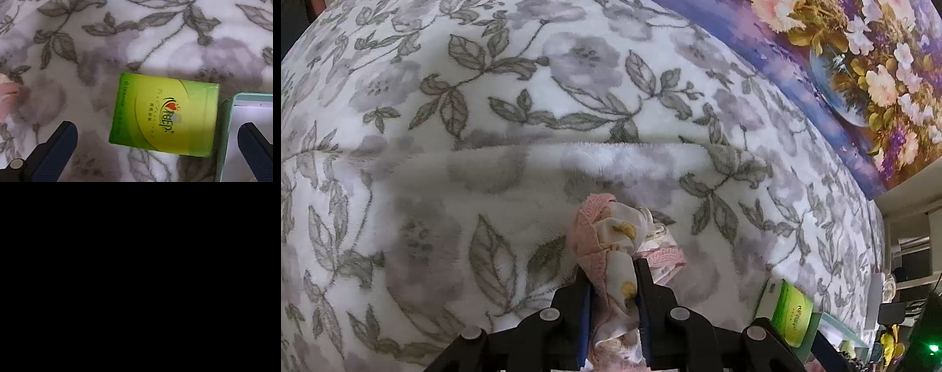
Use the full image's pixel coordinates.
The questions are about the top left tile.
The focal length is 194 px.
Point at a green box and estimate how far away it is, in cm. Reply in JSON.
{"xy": [165, 115], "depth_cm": 11.1}
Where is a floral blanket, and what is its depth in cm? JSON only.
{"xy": [184, 8], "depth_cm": 16.3}
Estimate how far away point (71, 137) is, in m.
0.095
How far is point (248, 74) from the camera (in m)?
0.138
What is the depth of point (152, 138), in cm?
10.7
